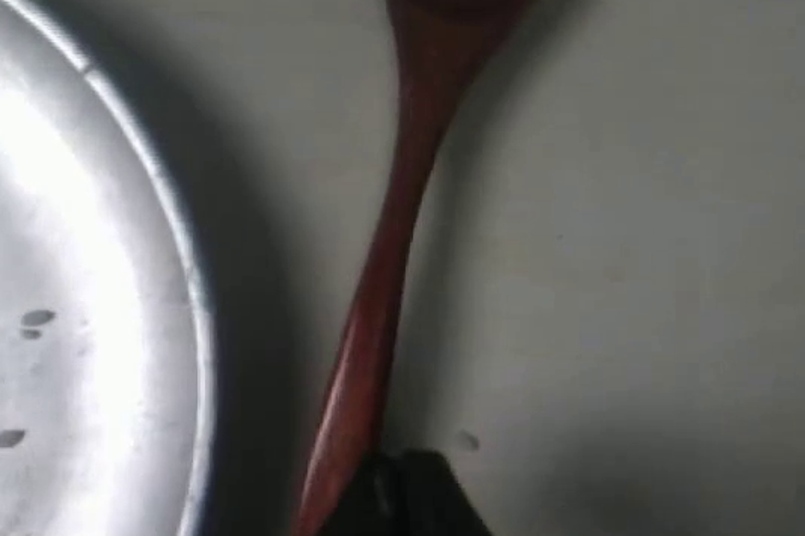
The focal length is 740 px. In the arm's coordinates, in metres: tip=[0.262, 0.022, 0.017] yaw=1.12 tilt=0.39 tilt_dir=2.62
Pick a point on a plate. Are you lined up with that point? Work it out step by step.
Plate: pixel (70, 347)
Spot straight below the gripper: (396, 464)
Offset right in the picture ≈ -0.067 m
Offset up in the picture ≈ 0.024 m
Picture right, in the arm's axes = (cos(yaw), sin(yaw)) = (cos(1.12), sin(1.12)) = (0.436, 0.900)
Picture up, in the arm's axes = (-sin(yaw), cos(yaw)) = (-0.900, 0.436)
Move = offset right × picture right + offset up × picture up = -0.067 × (0.436, 0.900) + 0.024 × (-0.900, 0.436) = (-0.051, -0.050) m
Target = tip + move = (0.262, 0.022) + (-0.051, -0.050) = (0.211, -0.028) m
Distance to move = √((-0.051)² + (-0.050)²) = 0.071 m
Lined up (within 0.02 m)? 0.071 ≥ 0.02, so no
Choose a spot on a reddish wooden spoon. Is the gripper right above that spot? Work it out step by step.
Reddish wooden spoon: pixel (451, 21)
Spot straight below the gripper: (396, 464)
Offset right in the picture ≈ 0.010 m
Offset up in the picture ≈ 0.095 m
Picture right, in the arm's axes = (cos(yaw), sin(yaw)) = (cos(1.12), sin(1.12)) = (0.436, 0.900)
Picture up, in the arm's axes = (-sin(yaw), cos(yaw)) = (-0.900, 0.436)
Move = offset right × picture right + offset up × picture up = 0.010 × (0.436, 0.900) + 0.095 × (-0.900, 0.436) = (-0.081, 0.050) m
Target = tip + move = (0.262, 0.022) + (-0.081, 0.050) = (0.181, 0.072) m
Distance to move = √((-0.081)² + 0.050²) = 0.095 m
Lined up (within 0.02 m)? 0.095 ≥ 0.02, so no
